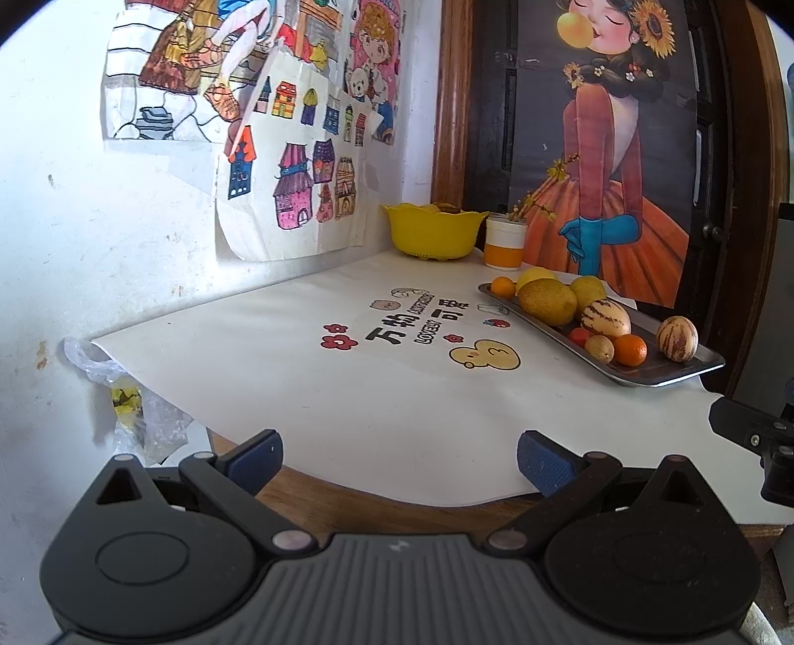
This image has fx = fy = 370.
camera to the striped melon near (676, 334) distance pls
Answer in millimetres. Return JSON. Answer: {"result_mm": 299}
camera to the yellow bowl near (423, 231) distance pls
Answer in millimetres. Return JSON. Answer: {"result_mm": 652}
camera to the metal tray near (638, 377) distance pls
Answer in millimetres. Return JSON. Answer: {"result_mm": 252}
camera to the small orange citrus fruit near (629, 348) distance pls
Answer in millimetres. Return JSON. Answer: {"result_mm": 294}
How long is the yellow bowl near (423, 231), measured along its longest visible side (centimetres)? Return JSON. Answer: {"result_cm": 16.5}
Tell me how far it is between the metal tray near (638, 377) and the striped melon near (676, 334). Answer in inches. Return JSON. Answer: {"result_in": 4.3}
